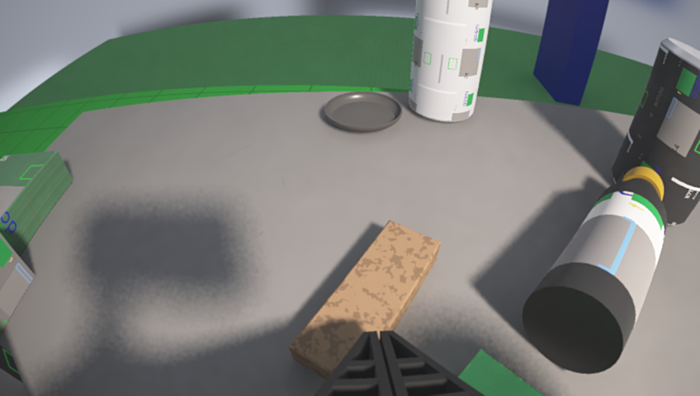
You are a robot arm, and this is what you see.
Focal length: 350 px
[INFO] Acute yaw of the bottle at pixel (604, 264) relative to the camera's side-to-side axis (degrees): 39°
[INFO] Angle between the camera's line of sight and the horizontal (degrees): 43°
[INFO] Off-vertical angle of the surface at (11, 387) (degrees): 0°
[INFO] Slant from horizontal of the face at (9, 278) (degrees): 90°
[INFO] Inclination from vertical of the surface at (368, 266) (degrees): 90°
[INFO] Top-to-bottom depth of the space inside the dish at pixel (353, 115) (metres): 0.007 meters
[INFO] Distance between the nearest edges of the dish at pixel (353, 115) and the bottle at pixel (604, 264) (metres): 0.140 meters
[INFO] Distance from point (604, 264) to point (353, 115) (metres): 0.198 meters
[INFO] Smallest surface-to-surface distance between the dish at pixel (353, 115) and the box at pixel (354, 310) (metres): 0.091 meters
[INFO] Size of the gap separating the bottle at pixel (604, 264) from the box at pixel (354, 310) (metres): 0.043 meters
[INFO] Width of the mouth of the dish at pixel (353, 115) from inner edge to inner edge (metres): 0.055 meters
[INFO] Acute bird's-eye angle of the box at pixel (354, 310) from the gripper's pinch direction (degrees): 56°
